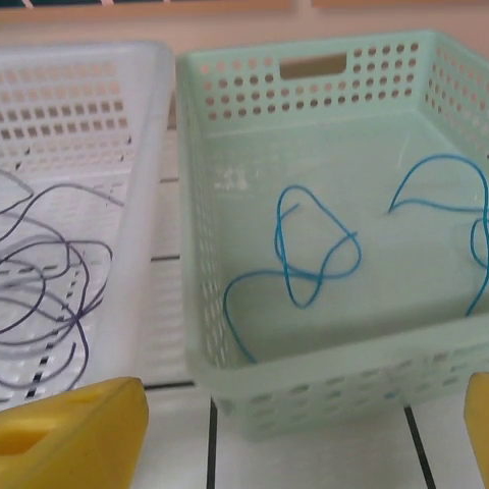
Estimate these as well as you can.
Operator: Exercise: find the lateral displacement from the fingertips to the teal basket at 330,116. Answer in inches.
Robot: Right by 1.2 in
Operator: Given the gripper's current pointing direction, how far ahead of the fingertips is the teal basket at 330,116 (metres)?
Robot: ~0.370 m
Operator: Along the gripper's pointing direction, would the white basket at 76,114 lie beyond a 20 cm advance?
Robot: Yes
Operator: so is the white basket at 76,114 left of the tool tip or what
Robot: Yes
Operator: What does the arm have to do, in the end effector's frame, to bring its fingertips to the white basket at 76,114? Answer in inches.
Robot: Left by 7.2 in, up by 1.0 in, forward by 10.7 in
